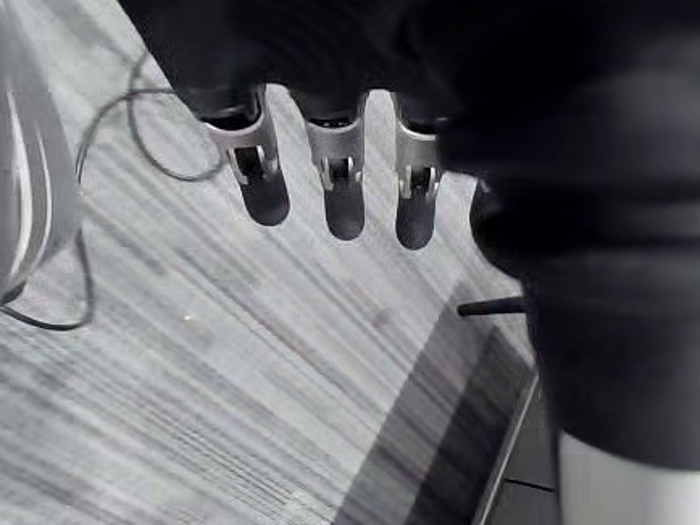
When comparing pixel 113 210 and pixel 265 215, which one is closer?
pixel 265 215

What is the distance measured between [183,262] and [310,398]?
0.27 metres

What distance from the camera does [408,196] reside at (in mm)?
156

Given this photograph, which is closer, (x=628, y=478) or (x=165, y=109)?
(x=628, y=478)

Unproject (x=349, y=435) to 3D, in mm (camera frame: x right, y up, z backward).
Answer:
(0, -282, -773)

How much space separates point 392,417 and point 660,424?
0.82 m

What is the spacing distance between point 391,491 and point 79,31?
78.2 centimetres

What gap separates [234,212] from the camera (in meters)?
0.69

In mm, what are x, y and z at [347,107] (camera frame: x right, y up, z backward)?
(0, 33, -106)

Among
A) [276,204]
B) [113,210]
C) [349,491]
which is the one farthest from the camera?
[349,491]

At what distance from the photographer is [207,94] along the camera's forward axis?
0.10 m

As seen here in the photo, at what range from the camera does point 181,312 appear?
0.63 m

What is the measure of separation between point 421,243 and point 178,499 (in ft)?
1.87

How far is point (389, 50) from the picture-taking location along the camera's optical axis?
0.07m

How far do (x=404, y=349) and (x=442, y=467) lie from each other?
0.811 ft

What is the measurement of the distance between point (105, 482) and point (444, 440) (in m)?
0.57

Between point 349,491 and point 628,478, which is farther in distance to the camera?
point 349,491

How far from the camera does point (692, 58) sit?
0.133ft

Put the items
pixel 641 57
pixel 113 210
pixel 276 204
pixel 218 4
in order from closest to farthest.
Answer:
1. pixel 641 57
2. pixel 218 4
3. pixel 276 204
4. pixel 113 210

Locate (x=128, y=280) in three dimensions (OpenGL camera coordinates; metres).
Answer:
(-0.258, -0.023, -0.598)

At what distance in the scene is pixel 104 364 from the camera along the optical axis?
57.1 centimetres

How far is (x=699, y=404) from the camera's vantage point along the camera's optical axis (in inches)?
1.67

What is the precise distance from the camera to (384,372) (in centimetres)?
82.7
